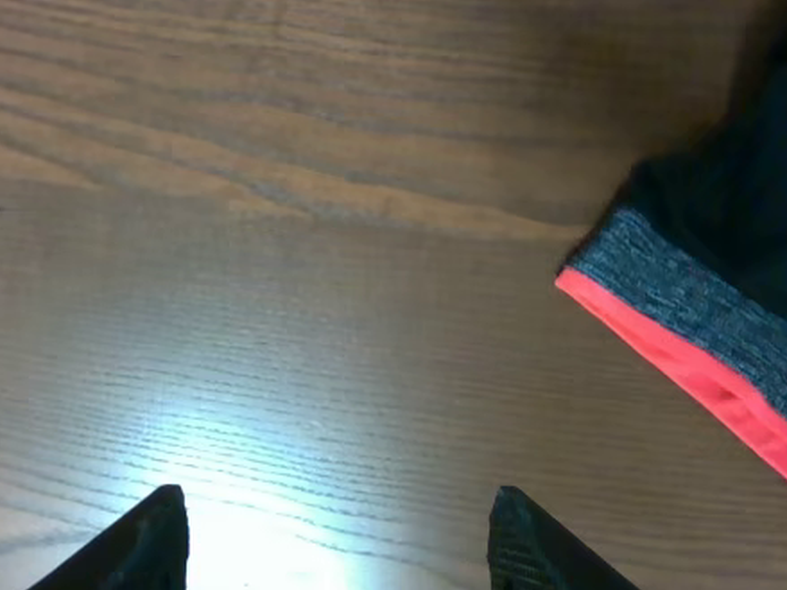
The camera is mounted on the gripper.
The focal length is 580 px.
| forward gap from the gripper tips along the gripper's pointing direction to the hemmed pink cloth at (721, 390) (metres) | 0.164 |
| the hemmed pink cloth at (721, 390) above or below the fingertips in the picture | above |
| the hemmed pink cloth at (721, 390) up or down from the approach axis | down |
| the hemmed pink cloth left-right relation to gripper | right |
